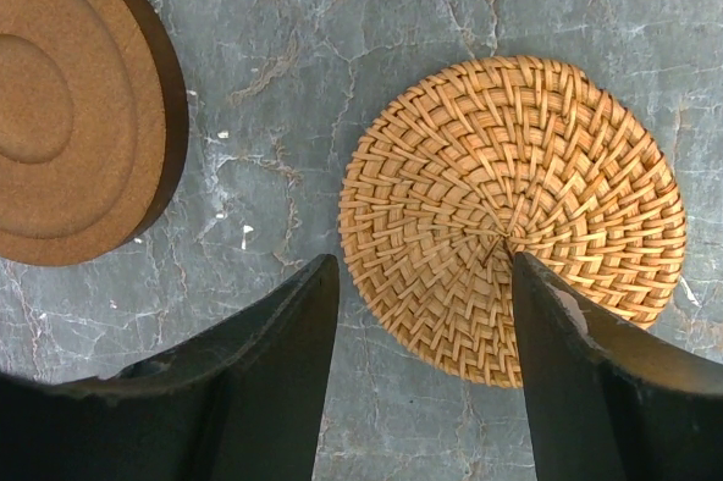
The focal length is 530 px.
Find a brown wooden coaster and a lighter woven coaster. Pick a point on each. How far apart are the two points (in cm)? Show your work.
Brown wooden coaster: at (45, 101), depth: about 16.7 cm
Lighter woven coaster: at (506, 165), depth: about 14.6 cm
Offset in the image plane: about 14.5 cm
Depth offset = 16.7 - 14.6 = 2.1 cm
Total distance = sqrt(offset in the image plane^2 + depth offset^2) = sqrt(14.5^2 + 2.1^2) = 14.7 cm
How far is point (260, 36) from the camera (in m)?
0.15
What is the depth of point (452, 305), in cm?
16.1
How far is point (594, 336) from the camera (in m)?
0.09
